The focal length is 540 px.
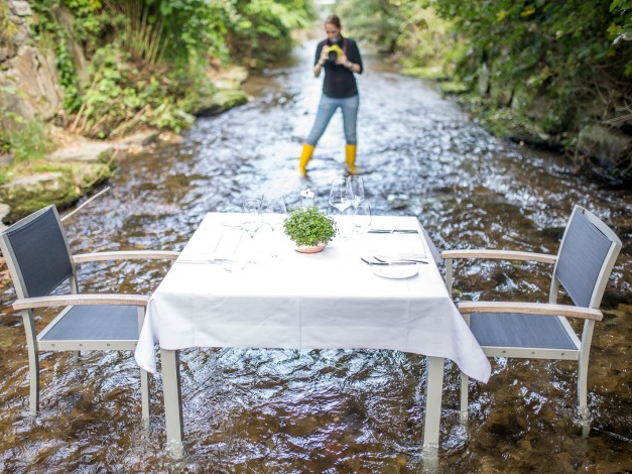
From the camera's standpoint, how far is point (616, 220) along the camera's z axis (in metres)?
5.67

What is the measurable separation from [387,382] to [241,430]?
0.94 metres

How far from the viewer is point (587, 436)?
2.86 m

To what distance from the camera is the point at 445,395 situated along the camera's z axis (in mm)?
3177

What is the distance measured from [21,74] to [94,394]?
5715mm

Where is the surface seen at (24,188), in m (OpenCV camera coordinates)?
(-3.12, -0.52, 5.80)

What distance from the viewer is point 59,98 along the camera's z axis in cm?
818

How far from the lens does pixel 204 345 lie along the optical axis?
2476mm

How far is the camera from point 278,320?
2411 millimetres

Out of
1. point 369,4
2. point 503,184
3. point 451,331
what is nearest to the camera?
point 451,331

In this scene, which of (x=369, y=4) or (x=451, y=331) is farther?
(x=369, y=4)

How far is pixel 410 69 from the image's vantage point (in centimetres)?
1734

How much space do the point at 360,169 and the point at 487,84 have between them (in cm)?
569

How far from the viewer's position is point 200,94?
10.7 meters

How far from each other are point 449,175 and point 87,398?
5.37 metres

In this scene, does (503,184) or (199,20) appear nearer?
(503,184)

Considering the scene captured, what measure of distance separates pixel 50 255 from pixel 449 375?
7.95 ft

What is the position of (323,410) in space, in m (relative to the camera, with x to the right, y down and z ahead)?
(0.04, 0.98, 3.06)

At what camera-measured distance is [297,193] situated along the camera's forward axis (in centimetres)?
656

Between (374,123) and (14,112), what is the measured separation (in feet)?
19.3

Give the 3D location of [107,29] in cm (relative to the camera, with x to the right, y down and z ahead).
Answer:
(-360, -358, 937)

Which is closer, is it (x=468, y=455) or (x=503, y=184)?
(x=468, y=455)

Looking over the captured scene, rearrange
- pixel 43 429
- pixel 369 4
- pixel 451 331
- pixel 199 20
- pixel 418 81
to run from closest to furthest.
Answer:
1. pixel 451 331
2. pixel 43 429
3. pixel 199 20
4. pixel 418 81
5. pixel 369 4
